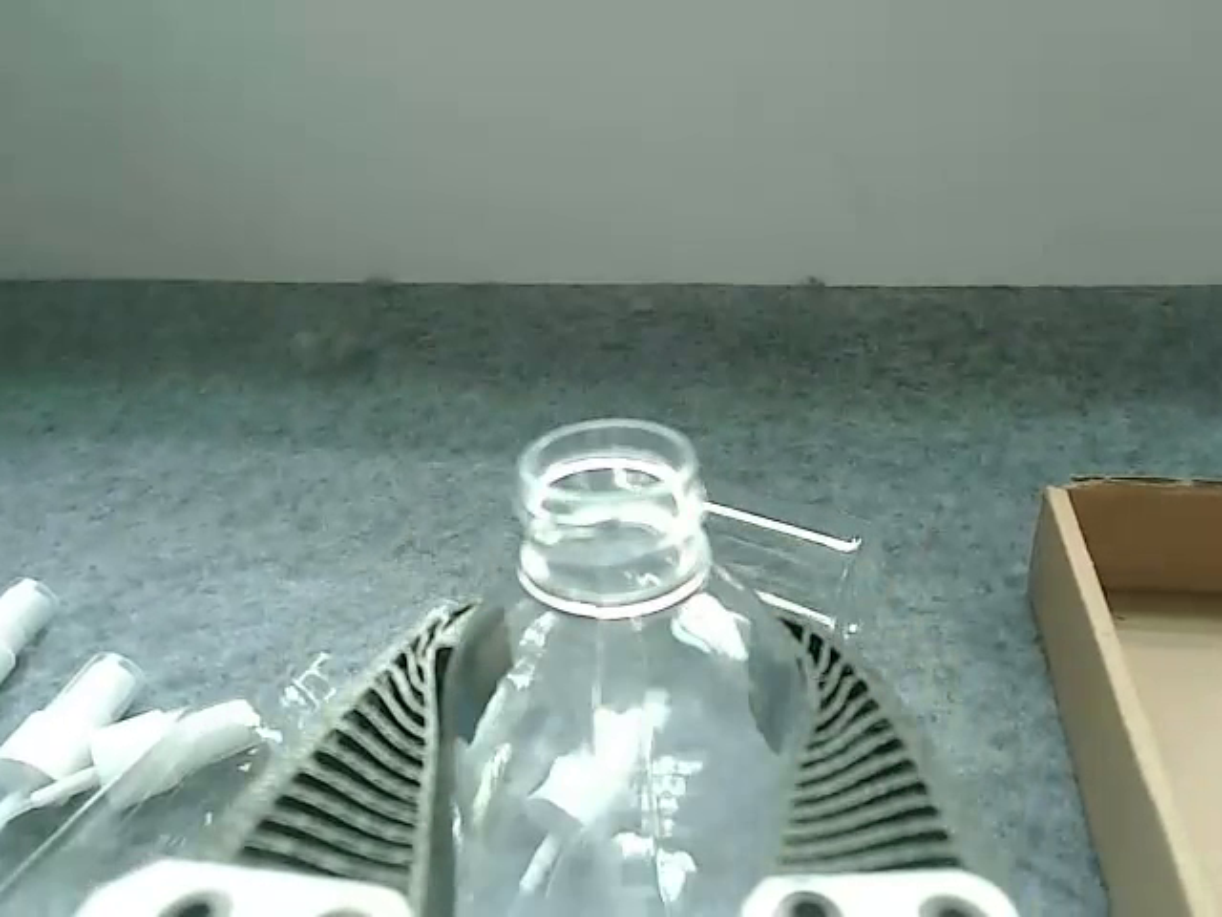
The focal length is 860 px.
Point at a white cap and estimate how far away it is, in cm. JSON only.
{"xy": [48, 744], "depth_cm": 24.0}
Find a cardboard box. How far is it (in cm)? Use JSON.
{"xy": [1127, 558], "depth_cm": 25.5}
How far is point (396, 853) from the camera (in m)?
0.081
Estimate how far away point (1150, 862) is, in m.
0.171
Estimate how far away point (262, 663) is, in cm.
27.8
